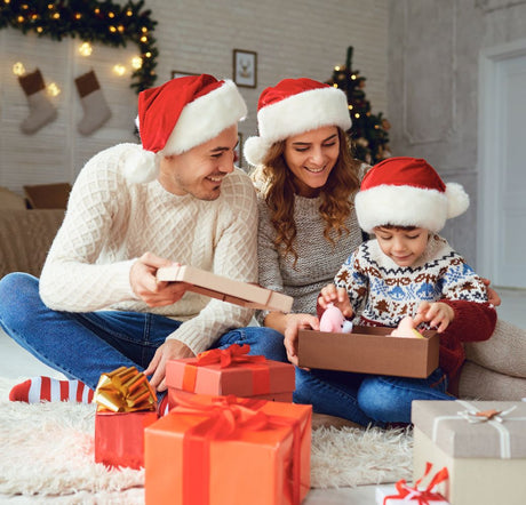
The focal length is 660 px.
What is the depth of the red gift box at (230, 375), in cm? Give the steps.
Endpoints: (165, 377), (294, 371)
Physical size ≈ 25.7 cm
Apparent size = √((294 − 165)² + (377 − 371)²) = 129 px
Depth = focal length × physical size / apparent size = 660 × 25.7 / 129 = 131.5 cm
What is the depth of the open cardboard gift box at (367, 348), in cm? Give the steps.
Endpoints: (296, 345), (438, 357)
Physical size ≈ 30.3 cm
Apparent size = √((438 − 296)² + (357 − 345)²) = 143 px
Depth = focal length × physical size / apparent size = 660 × 30.3 / 143 = 139.8 cm
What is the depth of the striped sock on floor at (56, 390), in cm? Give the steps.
Endpoints: (9, 391), (93, 392)
Physical size ≈ 23.1 cm
Apparent size = √((93 − 9)² + (392 − 391)²) = 84 px
Depth = focal length × physical size / apparent size = 660 × 23.1 / 84 = 181.5 cm
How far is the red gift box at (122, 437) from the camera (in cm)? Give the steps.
Endpoints: (94, 419), (157, 419)
Physical size ≈ 11.8 cm
Apparent size = 157 − 94 = 63 px
Depth = focal length × physical size / apparent size = 660 × 11.8 / 63 = 123.6 cm
